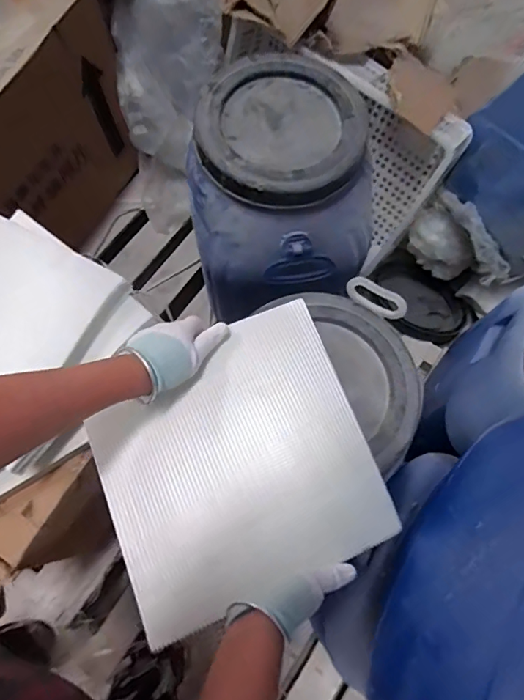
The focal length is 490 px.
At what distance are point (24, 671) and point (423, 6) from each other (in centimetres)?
136.3

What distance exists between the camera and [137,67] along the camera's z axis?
105.4cm

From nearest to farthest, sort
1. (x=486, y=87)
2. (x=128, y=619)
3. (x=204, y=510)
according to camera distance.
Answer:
(x=204, y=510), (x=128, y=619), (x=486, y=87)

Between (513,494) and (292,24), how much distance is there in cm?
97.1

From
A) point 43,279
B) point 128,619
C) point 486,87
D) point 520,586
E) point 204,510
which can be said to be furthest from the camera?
point 486,87

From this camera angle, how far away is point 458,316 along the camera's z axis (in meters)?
1.273

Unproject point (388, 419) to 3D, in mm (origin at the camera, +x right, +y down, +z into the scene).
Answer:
(170, 93, 653)

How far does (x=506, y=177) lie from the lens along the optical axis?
3.326ft

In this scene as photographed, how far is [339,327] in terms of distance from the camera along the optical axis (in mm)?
695

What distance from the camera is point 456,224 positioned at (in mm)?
1103

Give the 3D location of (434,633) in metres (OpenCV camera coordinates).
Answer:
(0.128, 0.212, 0.364)

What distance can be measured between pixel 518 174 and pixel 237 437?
0.841 m

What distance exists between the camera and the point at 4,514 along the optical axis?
74.2cm

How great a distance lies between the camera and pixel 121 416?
55.4cm

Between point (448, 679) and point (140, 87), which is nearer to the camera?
point (448, 679)

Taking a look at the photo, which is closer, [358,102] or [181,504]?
[181,504]

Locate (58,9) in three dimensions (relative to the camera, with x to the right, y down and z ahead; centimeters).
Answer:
(-36.8, -61.6, 88.3)

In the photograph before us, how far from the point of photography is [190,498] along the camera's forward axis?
548mm

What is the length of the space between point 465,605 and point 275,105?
738 millimetres

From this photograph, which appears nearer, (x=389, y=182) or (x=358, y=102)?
(x=358, y=102)

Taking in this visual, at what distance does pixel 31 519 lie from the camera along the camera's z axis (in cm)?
73.7

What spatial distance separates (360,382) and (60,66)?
0.849 meters

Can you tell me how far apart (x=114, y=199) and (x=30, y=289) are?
0.586 meters
